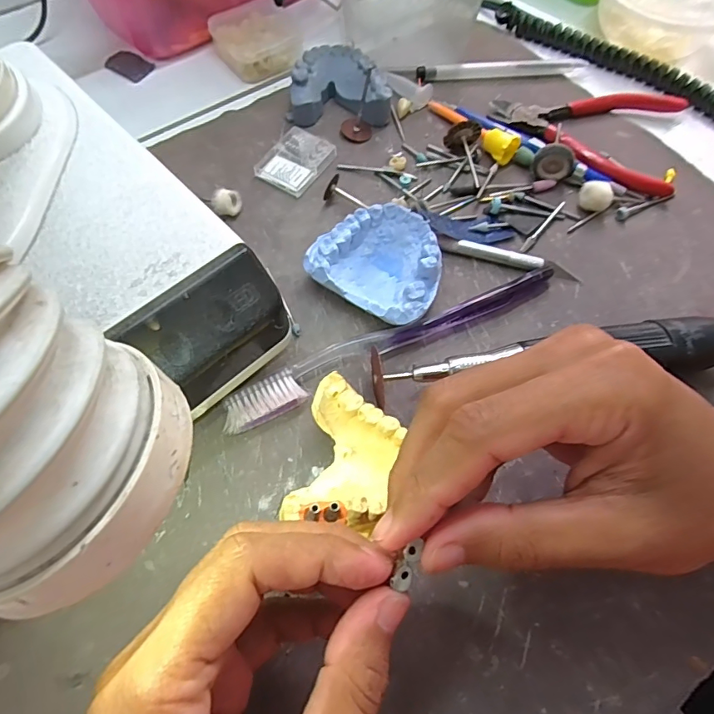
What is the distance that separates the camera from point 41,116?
21.0 centimetres

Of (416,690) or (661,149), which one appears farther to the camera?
(661,149)

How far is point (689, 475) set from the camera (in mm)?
136

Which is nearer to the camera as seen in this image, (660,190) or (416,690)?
(416,690)

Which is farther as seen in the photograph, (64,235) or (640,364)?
(64,235)

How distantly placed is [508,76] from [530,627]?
13.90 inches

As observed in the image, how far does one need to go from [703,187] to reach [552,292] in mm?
139

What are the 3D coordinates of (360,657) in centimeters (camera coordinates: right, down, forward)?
(0.1, 8.4, 13.3)

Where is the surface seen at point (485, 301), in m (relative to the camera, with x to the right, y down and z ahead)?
(0.068, -0.029, 0.253)

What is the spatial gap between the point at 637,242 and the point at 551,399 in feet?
0.705

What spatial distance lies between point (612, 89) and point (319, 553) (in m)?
0.394

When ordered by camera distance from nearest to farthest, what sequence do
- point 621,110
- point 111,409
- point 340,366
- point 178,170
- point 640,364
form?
point 111,409
point 640,364
point 340,366
point 178,170
point 621,110

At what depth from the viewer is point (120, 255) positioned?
7.48 inches

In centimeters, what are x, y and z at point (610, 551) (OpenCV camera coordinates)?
(7.4, 5.6, 13.9)

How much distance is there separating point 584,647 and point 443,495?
120 mm

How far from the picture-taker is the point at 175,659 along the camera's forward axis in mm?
117

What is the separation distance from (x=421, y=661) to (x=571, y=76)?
38.7 centimetres

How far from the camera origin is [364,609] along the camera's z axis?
140 millimetres

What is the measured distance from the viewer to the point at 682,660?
0.639 ft

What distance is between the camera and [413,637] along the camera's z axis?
19.4 cm

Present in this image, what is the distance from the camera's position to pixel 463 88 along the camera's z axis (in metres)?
0.344

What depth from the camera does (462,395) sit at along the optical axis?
0.509 feet

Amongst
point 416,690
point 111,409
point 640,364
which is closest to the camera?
point 111,409
